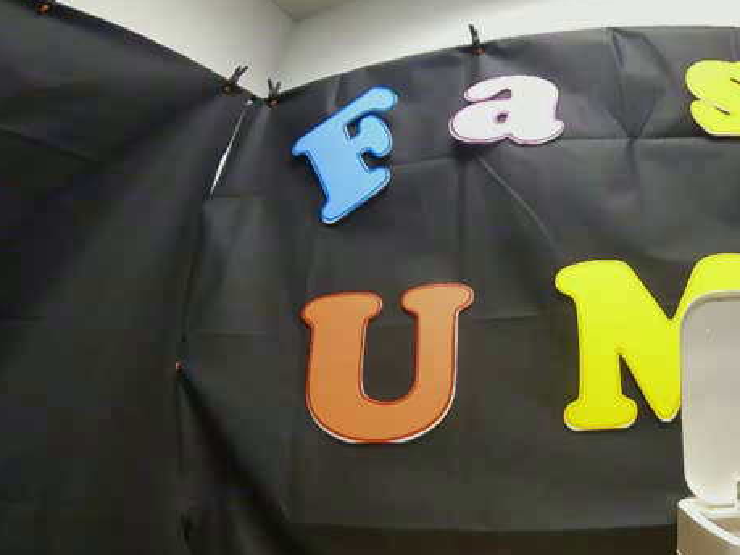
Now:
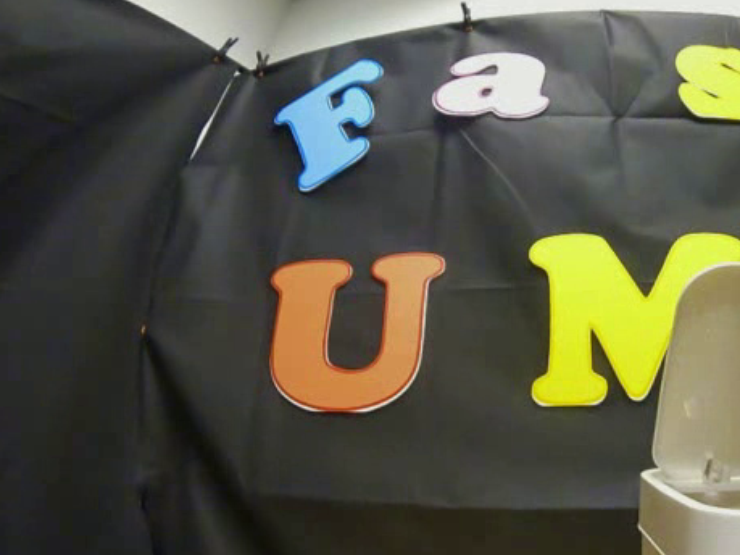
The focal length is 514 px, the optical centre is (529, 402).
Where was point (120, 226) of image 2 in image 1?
[145, 263]
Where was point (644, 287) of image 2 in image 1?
[668, 311]
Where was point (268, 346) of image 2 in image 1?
[303, 379]
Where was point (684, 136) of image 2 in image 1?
[699, 155]
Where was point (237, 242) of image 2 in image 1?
[265, 276]
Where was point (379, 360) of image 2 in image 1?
[414, 391]
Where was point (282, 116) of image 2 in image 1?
[300, 147]
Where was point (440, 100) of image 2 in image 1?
[457, 128]
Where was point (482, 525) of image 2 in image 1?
[523, 547]
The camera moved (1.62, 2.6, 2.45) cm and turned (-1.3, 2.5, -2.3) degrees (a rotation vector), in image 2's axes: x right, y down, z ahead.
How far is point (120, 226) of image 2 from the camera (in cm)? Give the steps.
In image 1: (145, 263)
Lens distortion: too large to triangulate
Estimated depth ~ 64.0 cm
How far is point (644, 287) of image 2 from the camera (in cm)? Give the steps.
In image 1: (668, 311)
Lens distortion: too large to triangulate
Estimated depth ~ 76.7 cm
